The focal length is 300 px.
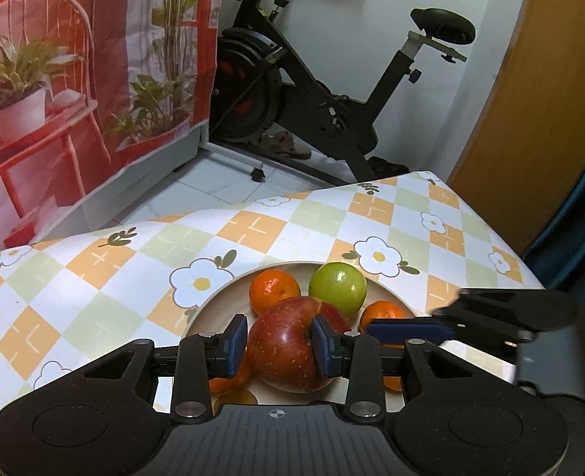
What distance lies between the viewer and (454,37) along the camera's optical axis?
65.5cm

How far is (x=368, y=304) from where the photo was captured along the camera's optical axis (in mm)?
246

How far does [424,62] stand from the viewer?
0.982 m

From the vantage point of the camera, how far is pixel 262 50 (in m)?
0.928

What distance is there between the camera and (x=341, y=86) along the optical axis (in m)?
1.180

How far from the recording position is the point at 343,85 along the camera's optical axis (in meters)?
1.172

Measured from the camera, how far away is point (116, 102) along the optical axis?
644mm

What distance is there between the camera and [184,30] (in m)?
0.717

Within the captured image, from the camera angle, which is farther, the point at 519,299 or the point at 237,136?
the point at 237,136

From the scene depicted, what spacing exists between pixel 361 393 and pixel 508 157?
76.7 cm

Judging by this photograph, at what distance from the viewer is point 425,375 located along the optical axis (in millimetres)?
71

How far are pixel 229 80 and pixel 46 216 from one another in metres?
0.834

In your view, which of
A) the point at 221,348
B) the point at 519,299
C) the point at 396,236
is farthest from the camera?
the point at 396,236

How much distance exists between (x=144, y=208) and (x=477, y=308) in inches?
41.48

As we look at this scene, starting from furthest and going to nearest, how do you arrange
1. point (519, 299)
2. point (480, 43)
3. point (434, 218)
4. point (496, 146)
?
point (480, 43)
point (496, 146)
point (434, 218)
point (519, 299)

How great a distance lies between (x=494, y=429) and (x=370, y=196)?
0.372 meters

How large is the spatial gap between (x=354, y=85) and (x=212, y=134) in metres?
0.660

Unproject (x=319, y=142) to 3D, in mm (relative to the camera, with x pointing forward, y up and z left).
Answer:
(1131, 375, -107)

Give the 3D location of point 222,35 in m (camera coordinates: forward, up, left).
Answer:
(0.939, 0.792, 0.260)

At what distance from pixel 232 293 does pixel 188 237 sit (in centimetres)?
9.6

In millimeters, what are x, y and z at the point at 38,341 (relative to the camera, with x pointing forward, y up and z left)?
(169, -84, 213)

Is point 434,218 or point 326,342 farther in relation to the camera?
point 434,218

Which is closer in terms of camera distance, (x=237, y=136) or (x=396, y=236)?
(x=396, y=236)
